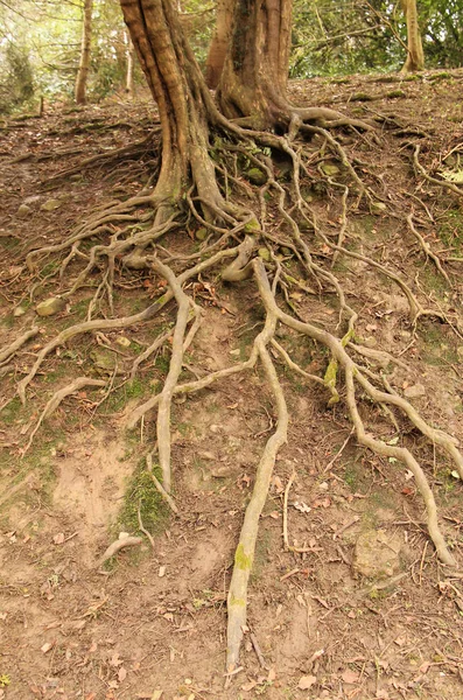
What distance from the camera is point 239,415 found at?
15.6 feet

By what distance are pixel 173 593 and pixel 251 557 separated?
59 centimetres

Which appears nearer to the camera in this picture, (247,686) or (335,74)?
(247,686)

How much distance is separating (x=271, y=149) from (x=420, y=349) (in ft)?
10.3

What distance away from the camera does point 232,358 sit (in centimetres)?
512

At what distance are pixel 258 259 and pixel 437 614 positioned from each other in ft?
11.0

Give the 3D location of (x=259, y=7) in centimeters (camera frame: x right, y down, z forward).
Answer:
(32, -396, 648)

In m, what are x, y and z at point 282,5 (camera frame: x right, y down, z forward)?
(0.60, -4.05, 6.58)

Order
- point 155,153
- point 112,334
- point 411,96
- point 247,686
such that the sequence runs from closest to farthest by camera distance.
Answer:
point 247,686, point 112,334, point 155,153, point 411,96

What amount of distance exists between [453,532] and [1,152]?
8.47m

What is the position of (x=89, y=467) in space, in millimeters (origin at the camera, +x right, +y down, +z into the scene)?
(-1136, 936, 4473)

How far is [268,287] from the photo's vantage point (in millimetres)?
5234

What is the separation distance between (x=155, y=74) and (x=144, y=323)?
8.44 ft

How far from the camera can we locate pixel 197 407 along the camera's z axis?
4.78 meters

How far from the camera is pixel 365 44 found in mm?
15062

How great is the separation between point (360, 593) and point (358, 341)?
2.28m

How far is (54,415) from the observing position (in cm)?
469

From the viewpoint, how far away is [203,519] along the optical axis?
13.7ft

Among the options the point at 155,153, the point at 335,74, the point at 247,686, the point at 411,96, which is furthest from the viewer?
the point at 335,74

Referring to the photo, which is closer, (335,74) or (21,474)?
(21,474)

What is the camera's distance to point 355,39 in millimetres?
14984

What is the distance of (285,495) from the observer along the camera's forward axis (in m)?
4.24

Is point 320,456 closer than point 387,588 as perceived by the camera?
No
